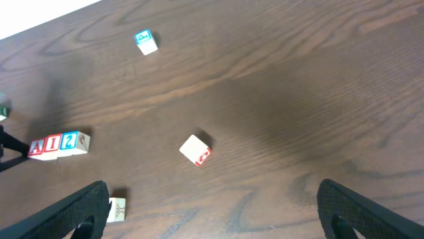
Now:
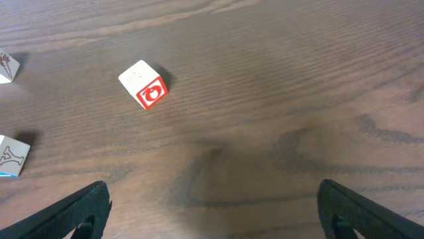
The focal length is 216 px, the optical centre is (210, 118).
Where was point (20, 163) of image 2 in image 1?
[124, 212]
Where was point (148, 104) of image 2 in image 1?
[200, 163]
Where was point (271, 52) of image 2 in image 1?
[281, 112]
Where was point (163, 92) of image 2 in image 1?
[209, 153]
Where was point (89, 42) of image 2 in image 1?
[143, 111]
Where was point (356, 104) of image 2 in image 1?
[343, 152]
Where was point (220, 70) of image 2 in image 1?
[246, 131]
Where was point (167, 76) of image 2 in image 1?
[209, 138]
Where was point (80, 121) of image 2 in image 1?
[154, 177]
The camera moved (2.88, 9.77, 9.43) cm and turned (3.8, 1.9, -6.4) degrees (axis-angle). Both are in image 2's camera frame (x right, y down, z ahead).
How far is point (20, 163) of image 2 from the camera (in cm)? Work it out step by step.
In image 1: (124, 212)
Lens distortion: small
With the camera's turn undone = (124, 212) rotated by (-3.8, -1.9, 6.4) degrees = (102, 220)
Shift in x = 102 - 20 = 82 px
Pixels from centre = 102 - 210 = -108 px
Depth = (focal length · move right - pixels from centre · move ahead) / shift = (216 · 2.88 - (-108) · 9.43) / 82 = (622.08 - (-1018.44)) / 82 = 1640.52 / 82 = 20.0 cm
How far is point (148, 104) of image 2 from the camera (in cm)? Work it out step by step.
In image 1: (200, 163)
Lens distortion: small
With the camera's turn undone = (200, 163) rotated by (-3.8, -1.9, 6.4) degrees = (187, 176)
Shift in y = 176 - 104 = 72 px
Pixels from centre = 176 - 118 = 58 px
Depth = (focal length · move down - pixels from centre · move ahead) / shift = (216 · 9.77 - 58 · 9.43) / 72 = (2110.32 - 546.94) / 72 = 1563.38 / 72 = 21.7 cm
